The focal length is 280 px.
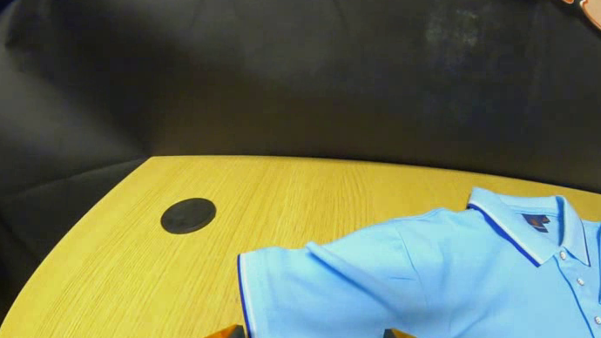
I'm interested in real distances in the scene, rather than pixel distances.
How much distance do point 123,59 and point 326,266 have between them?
35.1cm

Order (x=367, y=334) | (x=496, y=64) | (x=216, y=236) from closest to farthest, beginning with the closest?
(x=367, y=334), (x=216, y=236), (x=496, y=64)

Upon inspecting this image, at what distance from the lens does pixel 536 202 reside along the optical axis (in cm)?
24.2

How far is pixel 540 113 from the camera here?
252mm

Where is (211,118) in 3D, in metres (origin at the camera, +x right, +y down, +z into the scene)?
(-0.104, -0.072, 0.314)

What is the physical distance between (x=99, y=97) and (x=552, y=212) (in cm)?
59.6

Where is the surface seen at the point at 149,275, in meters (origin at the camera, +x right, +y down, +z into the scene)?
(-0.113, 0.081, 0.168)

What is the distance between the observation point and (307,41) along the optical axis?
0.858 ft

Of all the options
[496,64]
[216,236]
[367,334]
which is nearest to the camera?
[367,334]

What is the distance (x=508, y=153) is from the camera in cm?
29.0

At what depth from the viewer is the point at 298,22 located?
251 mm

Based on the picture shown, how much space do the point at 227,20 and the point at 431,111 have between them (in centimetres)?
24.7

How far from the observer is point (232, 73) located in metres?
0.286

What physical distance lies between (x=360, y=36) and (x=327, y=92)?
0.079 meters

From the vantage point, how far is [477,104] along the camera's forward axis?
10.56 inches

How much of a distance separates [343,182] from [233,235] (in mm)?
131

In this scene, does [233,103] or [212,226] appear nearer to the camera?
[212,226]

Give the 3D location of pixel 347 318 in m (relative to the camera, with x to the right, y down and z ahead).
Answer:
(0.026, 0.096, 0.136)

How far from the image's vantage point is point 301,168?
1.023 feet

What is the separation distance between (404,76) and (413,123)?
0.062 metres

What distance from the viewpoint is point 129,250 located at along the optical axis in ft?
0.620

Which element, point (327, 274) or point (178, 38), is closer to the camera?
point (327, 274)

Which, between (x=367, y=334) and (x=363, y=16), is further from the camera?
(x=363, y=16)
